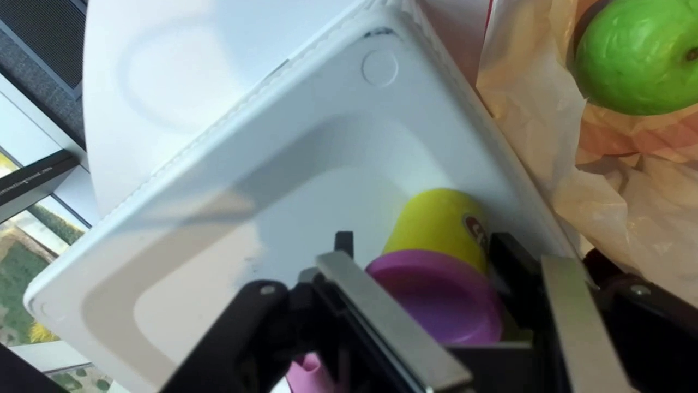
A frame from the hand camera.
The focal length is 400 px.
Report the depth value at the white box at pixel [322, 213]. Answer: About 189 mm
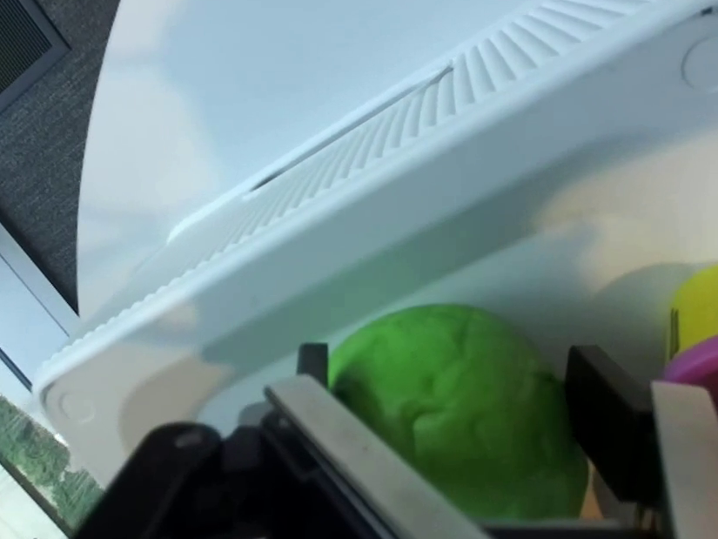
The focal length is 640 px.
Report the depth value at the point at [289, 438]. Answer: About 112 mm
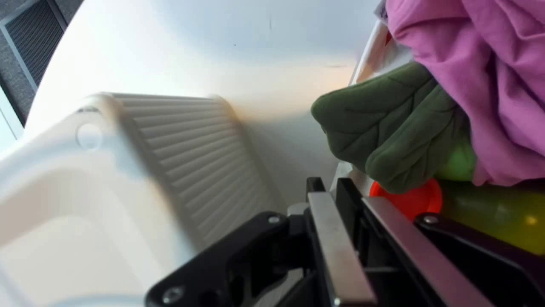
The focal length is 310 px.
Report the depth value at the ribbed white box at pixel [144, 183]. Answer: About 147 mm
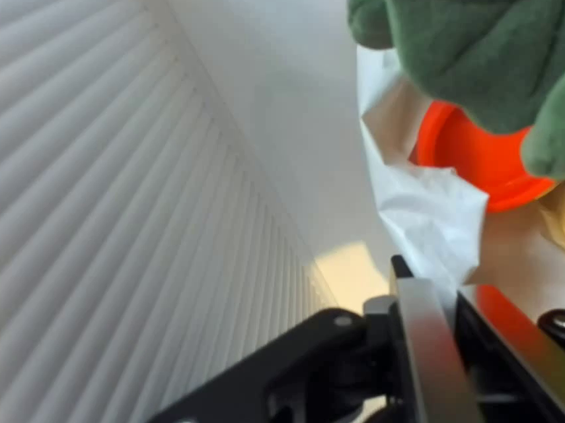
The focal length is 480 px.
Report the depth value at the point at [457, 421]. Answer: About 72 mm
